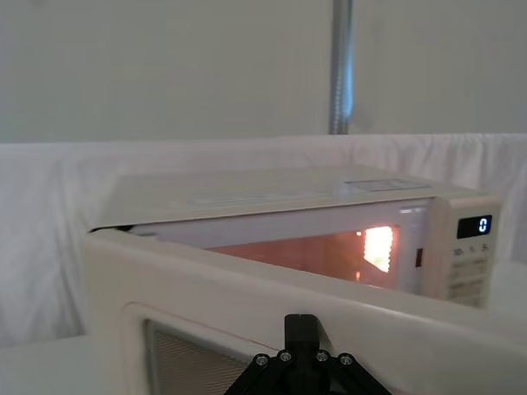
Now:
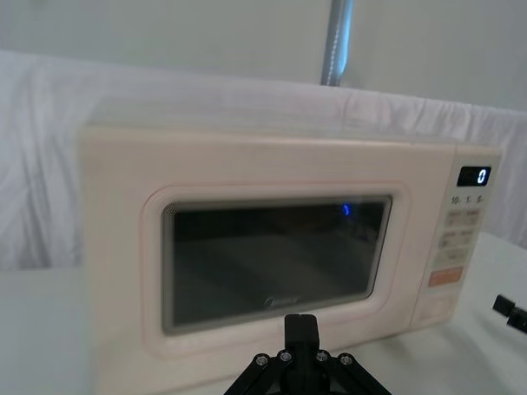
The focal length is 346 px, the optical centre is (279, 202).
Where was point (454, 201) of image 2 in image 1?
[457, 253]
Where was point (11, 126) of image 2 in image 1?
[45, 207]
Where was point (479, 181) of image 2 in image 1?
[481, 229]
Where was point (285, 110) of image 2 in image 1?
[292, 163]
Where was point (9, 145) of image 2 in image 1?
[44, 224]
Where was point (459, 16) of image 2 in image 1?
[461, 47]
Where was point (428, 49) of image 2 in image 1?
[433, 81]
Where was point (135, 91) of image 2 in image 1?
[151, 163]
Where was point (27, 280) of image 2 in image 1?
[60, 350]
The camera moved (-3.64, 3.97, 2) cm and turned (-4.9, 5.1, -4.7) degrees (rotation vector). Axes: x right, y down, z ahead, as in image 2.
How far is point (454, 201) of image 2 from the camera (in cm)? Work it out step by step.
In image 1: (457, 253)
Lens distortion: small
Corrected for the turn = (457, 253) rotated by (4.9, -5.1, 4.7) degrees = (415, 234)
Shift in x = 415 - 454 = -39 px
Pixels from centre = 415 - 279 = 136 px
Depth = (focal length * move right - pixels from centre * move ahead) / shift = (346 * (-3.64) - 136 * 2) / (-39) = (-1259.44 - 272) / (-39) = -1531.44 / (-39) = 39.3 cm
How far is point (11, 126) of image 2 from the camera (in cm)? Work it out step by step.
In image 1: (45, 207)
Lens distortion: small
Corrected for the turn = (45, 207) rotated by (4.9, -5.1, 4.7) degrees = (-3, 155)
Shift in y = 155 - 126 = 29 px
Pixels from centre = 155 - 202 = -47 px
Depth = (focal length * move down - pixels from centre * move ahead) / shift = (346 * 3.97 - (-47) * 2) / 29 = (1373.62 - (-94)) / 29 = 1467.62 / 29 = 50.6 cm
